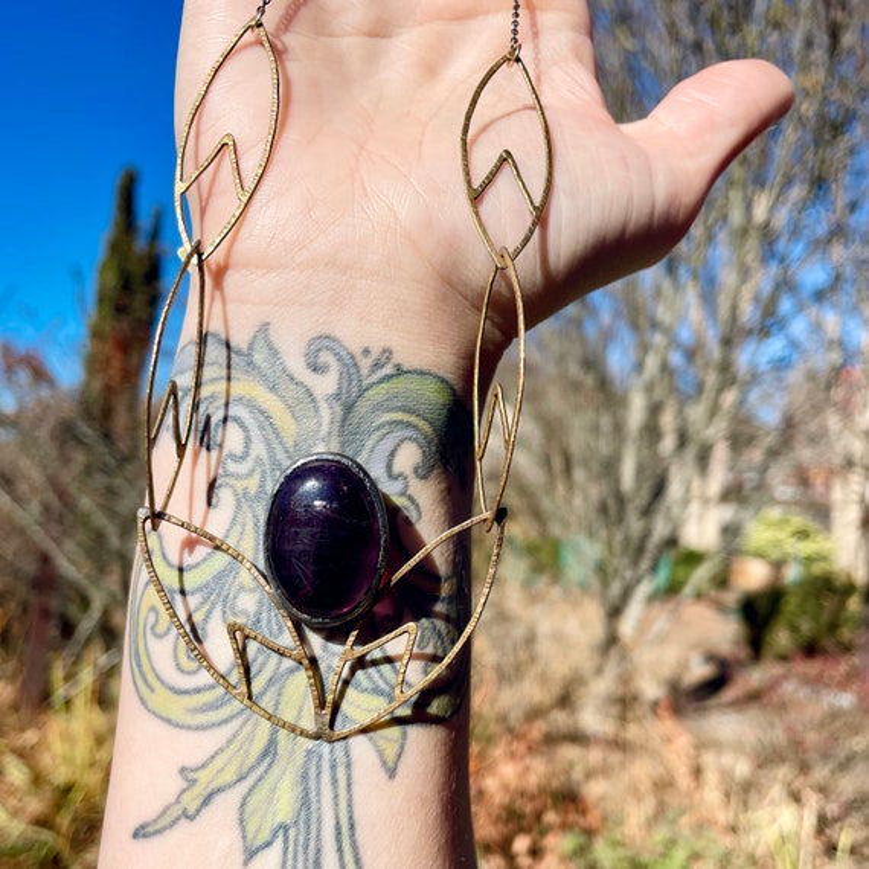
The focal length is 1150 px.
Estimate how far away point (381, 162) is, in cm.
23.8
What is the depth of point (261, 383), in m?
0.223
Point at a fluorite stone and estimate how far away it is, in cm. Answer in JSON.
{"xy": [327, 540], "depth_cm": 20.4}
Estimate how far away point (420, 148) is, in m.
0.243
